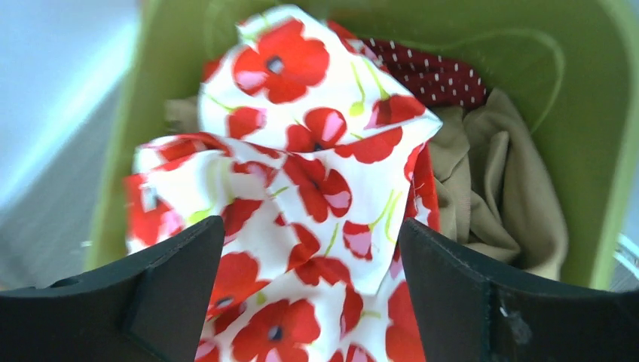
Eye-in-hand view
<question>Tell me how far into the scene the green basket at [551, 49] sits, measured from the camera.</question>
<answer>Roughly 7.7 inches from the viewpoint.</answer>
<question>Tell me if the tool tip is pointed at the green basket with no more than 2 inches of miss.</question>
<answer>Nope</answer>
